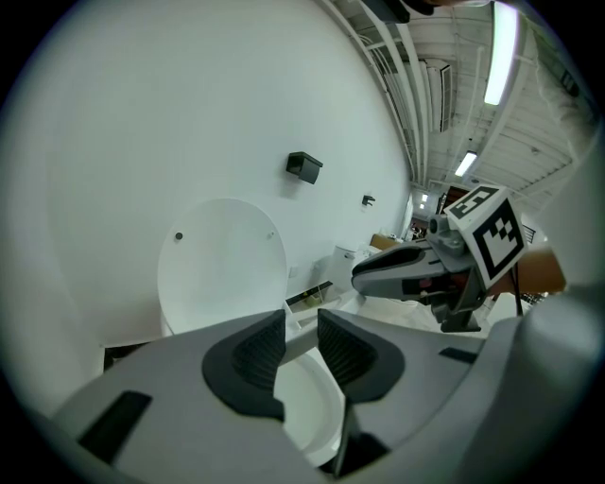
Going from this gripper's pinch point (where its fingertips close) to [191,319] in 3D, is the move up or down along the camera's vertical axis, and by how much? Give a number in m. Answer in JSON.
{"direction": "down", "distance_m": 0.147}

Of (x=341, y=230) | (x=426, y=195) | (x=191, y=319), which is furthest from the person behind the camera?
(x=426, y=195)

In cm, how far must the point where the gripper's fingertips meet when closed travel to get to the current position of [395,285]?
9.0

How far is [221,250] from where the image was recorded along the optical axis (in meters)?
0.34

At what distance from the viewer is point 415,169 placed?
283.1 cm

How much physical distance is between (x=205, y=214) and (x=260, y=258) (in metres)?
0.20

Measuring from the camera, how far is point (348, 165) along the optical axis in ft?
3.59

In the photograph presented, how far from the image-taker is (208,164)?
1.506 feet

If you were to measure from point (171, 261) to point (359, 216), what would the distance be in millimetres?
1654

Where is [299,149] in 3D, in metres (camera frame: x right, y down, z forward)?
(-0.009, -0.503, 0.723)

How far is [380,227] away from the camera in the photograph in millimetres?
2386

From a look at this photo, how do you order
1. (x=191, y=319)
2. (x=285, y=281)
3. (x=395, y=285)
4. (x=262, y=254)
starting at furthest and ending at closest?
1. (x=285, y=281)
2. (x=262, y=254)
3. (x=191, y=319)
4. (x=395, y=285)

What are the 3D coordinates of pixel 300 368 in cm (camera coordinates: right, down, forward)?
(-0.2, 44.9, 39.7)

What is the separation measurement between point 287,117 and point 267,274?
0.76 m

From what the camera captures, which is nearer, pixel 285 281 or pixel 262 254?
pixel 262 254

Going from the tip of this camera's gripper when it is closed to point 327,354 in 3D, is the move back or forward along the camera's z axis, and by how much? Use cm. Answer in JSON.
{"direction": "back", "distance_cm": 2.4}

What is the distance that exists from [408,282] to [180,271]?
1.317ft

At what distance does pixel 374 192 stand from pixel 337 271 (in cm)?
125.4

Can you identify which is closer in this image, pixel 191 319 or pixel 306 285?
pixel 191 319

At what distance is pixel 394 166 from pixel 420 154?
959 mm

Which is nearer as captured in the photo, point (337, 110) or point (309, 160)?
point (309, 160)

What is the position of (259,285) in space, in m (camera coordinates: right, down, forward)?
(-0.130, 0.147, 0.429)

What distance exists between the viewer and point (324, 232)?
116.1 centimetres

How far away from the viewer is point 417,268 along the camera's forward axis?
0.12 m

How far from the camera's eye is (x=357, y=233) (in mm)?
1687

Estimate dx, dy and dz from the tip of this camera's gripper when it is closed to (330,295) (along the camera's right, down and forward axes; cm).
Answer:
(26.3, 46.0, 113.2)

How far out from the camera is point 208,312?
1.025 ft
